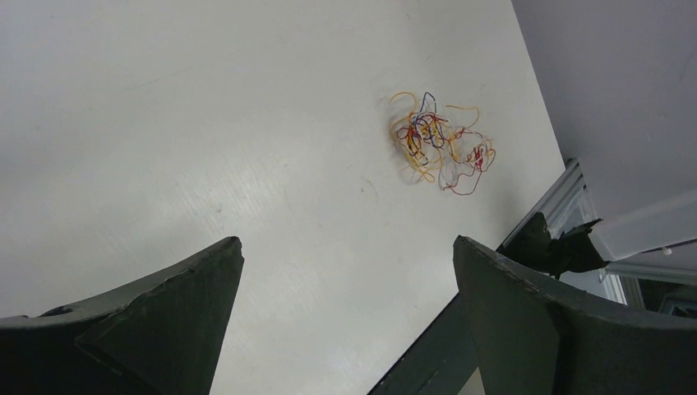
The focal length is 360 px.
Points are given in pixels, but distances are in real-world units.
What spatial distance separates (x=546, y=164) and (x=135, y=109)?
74.6 cm

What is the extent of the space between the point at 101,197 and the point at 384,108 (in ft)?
1.166

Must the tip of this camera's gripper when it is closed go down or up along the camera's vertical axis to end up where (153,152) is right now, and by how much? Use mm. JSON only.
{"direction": "up", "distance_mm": 63}

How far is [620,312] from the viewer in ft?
0.232

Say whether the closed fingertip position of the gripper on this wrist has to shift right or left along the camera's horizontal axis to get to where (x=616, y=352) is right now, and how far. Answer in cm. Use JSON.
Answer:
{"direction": "right", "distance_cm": 4.5}

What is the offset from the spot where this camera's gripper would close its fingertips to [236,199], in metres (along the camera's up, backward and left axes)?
(0.017, -0.237, 0.127)

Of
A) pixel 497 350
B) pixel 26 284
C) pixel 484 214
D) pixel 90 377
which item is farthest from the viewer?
pixel 484 214

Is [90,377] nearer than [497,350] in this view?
Yes

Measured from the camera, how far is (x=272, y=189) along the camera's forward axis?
1.344 feet

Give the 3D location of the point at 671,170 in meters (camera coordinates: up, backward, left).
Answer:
(0.055, -0.701, -0.641)

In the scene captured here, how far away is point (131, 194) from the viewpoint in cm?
33.1

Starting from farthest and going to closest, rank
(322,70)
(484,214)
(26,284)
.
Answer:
(484,214)
(322,70)
(26,284)

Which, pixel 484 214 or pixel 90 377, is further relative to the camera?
pixel 484 214

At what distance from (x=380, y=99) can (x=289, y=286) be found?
28.3 centimetres

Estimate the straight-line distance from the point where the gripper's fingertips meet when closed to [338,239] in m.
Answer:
0.309

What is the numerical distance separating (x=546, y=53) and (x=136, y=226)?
0.801 m

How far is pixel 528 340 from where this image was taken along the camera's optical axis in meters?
0.086

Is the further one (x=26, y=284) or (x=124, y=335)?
(x=26, y=284)

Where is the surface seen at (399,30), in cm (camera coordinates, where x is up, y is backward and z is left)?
(25.1, -52.6, -6.8)

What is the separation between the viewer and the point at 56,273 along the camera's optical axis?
0.297 metres

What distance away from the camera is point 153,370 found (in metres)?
0.081

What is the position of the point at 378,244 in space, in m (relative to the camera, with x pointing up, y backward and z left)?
(-0.064, -0.489, -0.035)

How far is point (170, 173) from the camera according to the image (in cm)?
35.0

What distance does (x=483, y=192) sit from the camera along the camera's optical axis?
2.041 ft

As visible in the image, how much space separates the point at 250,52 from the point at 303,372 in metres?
0.380

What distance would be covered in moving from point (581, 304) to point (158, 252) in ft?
1.178

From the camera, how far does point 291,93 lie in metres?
0.426
